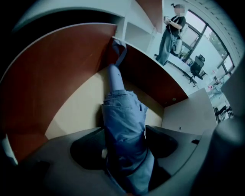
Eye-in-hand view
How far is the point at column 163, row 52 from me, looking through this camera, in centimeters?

around 102.9 centimeters

